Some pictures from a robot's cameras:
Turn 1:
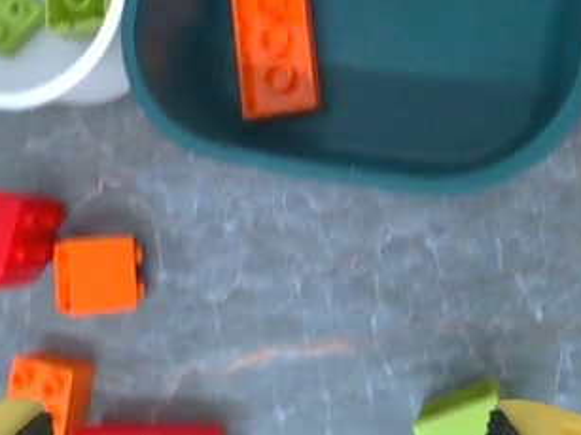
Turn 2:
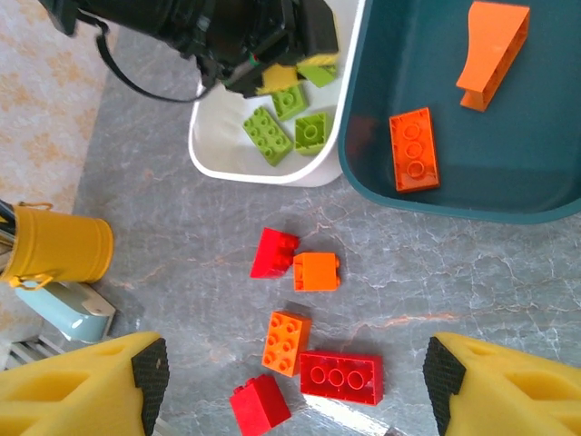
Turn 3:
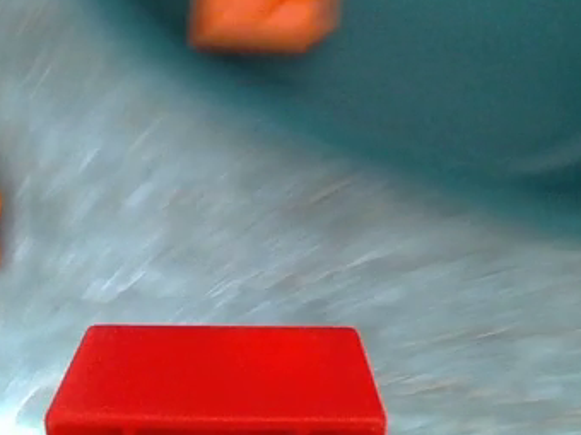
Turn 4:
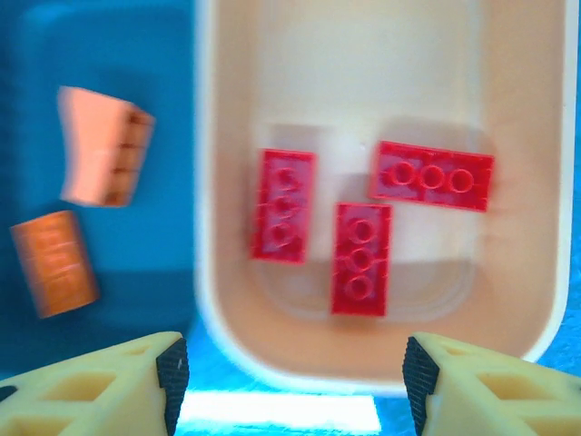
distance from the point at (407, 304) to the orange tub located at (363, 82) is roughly 139 millimetres
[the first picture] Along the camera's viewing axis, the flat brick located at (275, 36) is 305 millimetres out.
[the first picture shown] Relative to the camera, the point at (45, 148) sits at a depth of 352 millimetres.
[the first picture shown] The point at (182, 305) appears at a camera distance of 330 millimetres.
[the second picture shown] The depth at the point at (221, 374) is 357 millimetres.
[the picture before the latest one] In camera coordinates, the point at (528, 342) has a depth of 195 millimetres.
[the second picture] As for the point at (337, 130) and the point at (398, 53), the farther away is the point at (398, 53).
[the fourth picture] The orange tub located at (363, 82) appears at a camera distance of 218 millimetres.
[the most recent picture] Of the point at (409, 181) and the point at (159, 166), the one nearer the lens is the point at (409, 181).
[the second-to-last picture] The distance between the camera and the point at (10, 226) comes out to 194 millimetres.
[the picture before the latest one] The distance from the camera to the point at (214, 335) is 72 millimetres.
